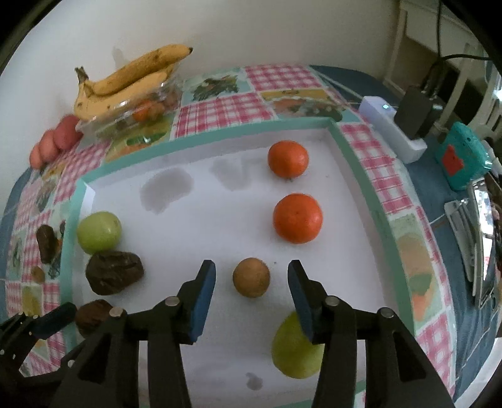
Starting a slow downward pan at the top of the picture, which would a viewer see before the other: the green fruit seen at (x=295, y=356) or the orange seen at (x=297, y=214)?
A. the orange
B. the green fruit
A
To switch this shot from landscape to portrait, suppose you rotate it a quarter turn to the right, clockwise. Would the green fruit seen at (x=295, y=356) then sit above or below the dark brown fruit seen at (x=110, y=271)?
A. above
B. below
B
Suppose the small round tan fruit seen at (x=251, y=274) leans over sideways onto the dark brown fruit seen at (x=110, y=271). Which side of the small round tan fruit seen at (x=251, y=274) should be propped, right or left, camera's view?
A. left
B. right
A
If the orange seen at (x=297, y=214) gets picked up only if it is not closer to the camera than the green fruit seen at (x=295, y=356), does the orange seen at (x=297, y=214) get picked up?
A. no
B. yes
B
